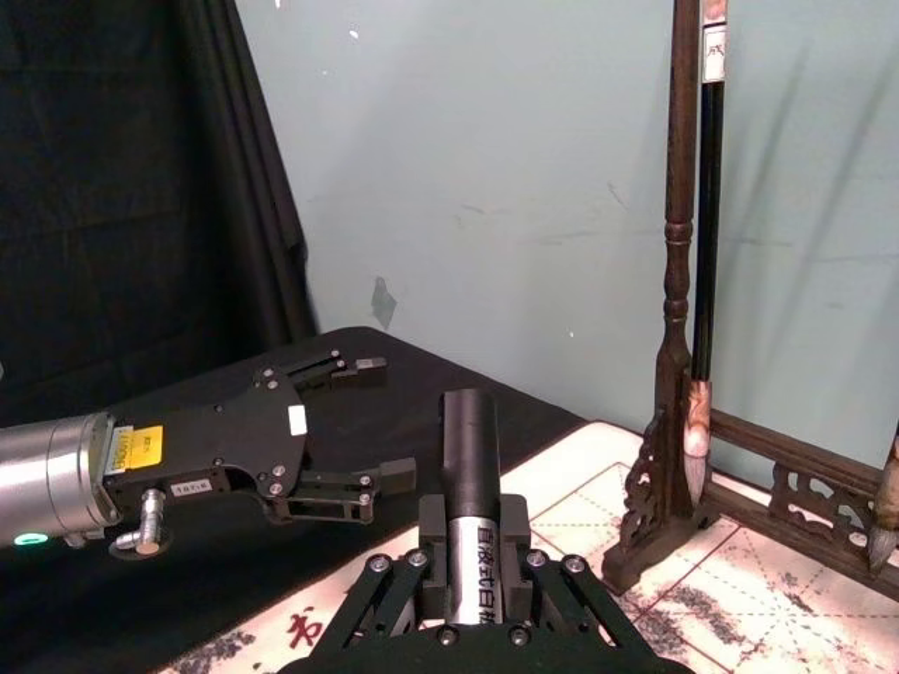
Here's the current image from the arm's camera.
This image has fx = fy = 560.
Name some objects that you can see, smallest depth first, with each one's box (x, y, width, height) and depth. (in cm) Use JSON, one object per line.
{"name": "calligraphy brush", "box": [867, 425, 32, 146], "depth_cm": 22.2}
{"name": "calligraphy brush", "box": [684, 0, 42, 507], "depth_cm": 27.3}
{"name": "white calligraphy mat", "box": [163, 423, 736, 251], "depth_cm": 30.2}
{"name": "black curtain", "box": [0, 0, 316, 425], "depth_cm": 79.5}

